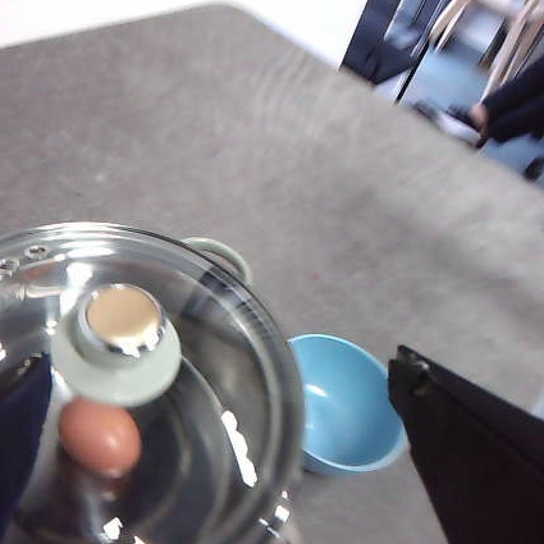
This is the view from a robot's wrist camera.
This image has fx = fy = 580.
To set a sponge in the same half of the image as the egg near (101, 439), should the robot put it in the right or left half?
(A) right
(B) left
B
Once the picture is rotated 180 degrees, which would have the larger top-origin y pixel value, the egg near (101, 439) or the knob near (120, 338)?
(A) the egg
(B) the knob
B
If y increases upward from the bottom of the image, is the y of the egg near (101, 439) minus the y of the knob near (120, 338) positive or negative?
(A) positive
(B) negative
B
